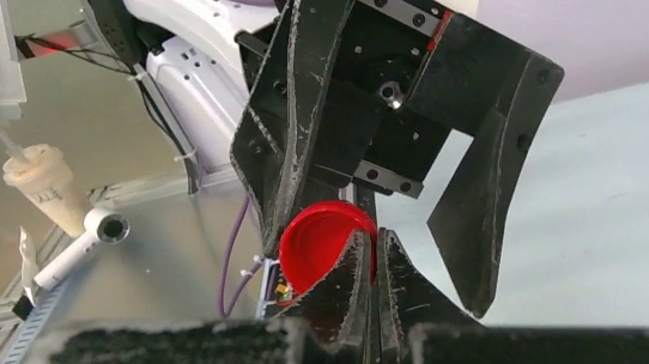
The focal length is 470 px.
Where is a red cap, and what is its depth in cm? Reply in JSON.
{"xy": [314, 241], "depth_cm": 14.6}
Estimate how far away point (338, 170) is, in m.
0.232
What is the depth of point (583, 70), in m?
0.811
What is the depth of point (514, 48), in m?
0.217
